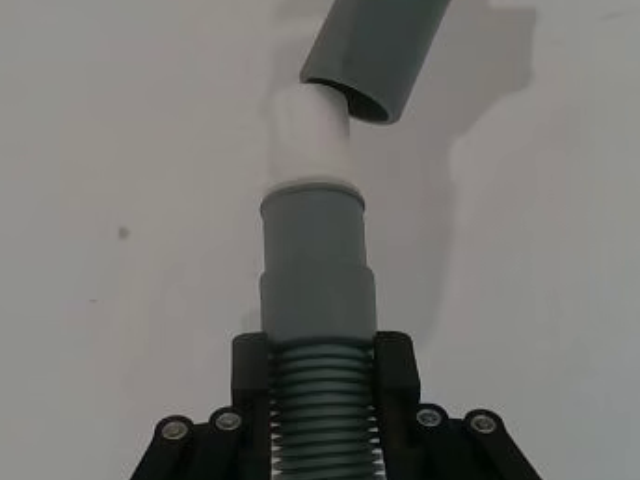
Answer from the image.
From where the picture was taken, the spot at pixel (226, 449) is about 14.0 centimeters away.
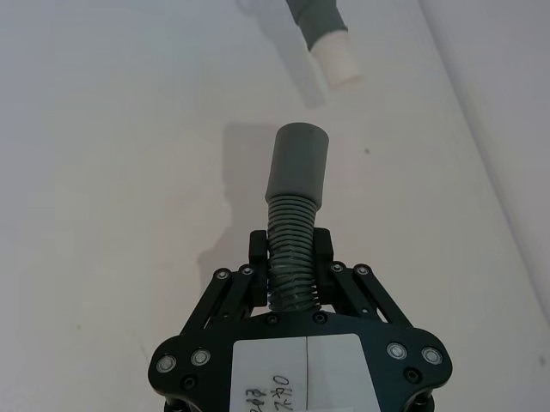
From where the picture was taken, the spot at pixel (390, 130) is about 32.7 centimeters away.
